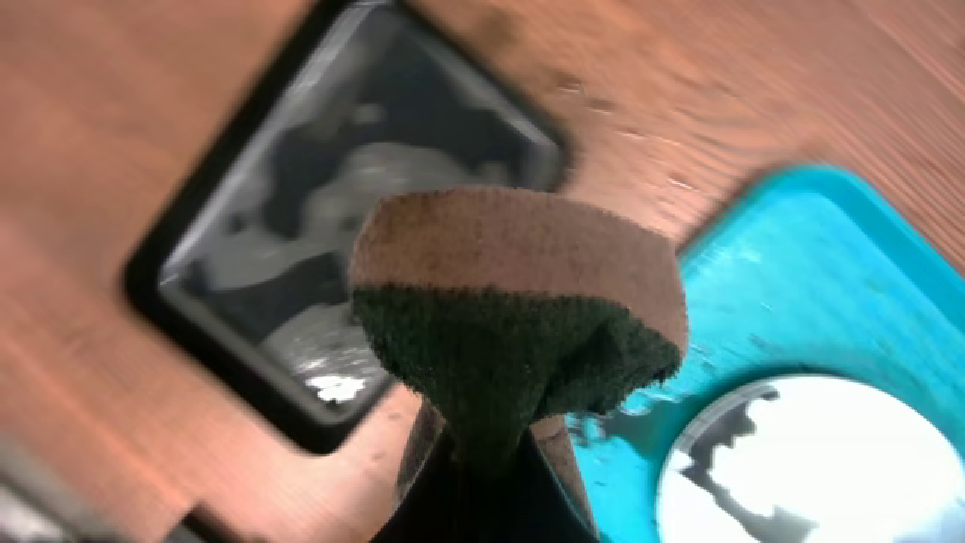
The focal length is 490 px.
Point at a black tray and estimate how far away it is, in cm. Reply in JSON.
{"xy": [377, 118], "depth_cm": 32.6}
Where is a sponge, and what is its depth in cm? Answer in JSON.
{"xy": [517, 294], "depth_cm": 6.5}
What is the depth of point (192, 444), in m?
0.377
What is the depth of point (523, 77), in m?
0.321
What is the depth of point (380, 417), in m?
0.361
